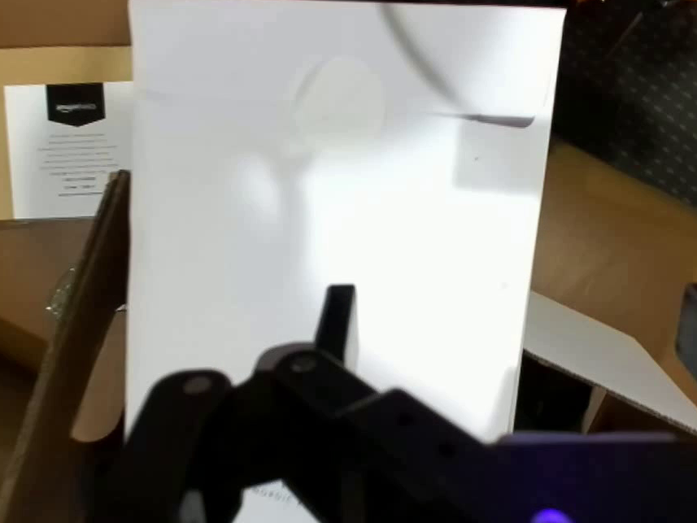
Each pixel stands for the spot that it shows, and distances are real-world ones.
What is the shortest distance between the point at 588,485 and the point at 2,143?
66.3 centimetres

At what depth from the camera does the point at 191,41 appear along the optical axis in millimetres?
323

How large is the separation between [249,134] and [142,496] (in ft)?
0.834

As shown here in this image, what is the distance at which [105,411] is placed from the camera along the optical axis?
465 millimetres

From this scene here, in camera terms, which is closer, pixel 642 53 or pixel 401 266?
pixel 401 266

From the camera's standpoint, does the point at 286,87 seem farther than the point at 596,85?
No

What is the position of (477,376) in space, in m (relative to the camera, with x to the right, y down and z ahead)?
(0.065, 0.058, 0.296)

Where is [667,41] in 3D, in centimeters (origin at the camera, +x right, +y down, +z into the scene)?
(55.9, -38.8, 99.0)

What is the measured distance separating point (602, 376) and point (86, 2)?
0.608 m

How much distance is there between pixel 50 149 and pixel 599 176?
1.812 feet

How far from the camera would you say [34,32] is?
639 mm

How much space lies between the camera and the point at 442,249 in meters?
0.291

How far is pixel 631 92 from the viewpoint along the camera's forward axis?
1002mm

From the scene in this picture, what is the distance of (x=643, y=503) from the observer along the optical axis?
8.1 cm

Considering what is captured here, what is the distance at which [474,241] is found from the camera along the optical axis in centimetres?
28.4

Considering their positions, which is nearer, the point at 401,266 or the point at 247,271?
the point at 401,266

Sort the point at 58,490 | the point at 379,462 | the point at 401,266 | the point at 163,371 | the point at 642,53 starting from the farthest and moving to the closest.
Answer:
the point at 642,53
the point at 58,490
the point at 163,371
the point at 401,266
the point at 379,462

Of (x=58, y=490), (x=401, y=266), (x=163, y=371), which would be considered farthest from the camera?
(x=58, y=490)

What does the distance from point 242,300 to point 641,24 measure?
3.190 feet

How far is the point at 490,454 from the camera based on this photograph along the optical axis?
85mm

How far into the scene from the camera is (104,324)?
44.1cm

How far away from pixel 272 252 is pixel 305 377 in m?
0.217

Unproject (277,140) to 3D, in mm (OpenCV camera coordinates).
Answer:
(-36, -63, 314)
